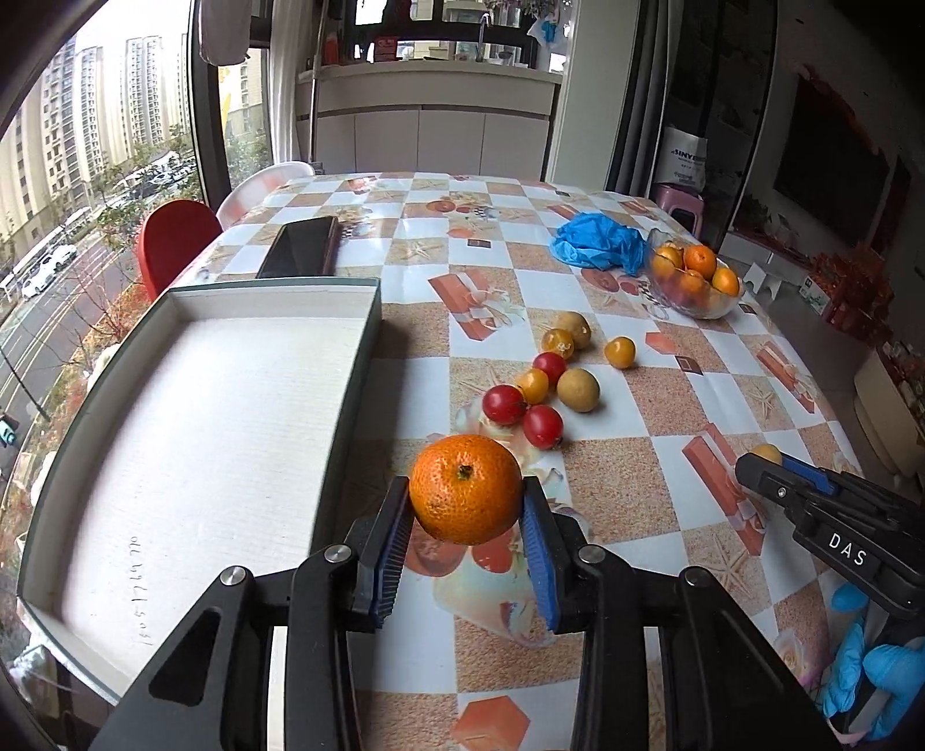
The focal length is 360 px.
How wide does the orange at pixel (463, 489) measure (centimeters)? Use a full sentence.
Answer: The span of the orange at pixel (463, 489) from edge to edge is 3.6 centimeters.
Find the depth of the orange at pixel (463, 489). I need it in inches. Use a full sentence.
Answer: The orange at pixel (463, 489) lies at roughly 4.0 inches from the camera.
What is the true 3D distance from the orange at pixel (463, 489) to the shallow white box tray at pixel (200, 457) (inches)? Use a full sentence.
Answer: Taking depth into account, the orange at pixel (463, 489) and the shallow white box tray at pixel (200, 457) are 6.7 inches apart.
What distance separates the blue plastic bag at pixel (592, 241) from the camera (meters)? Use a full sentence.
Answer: The blue plastic bag at pixel (592, 241) is at a depth of 0.349 meters.
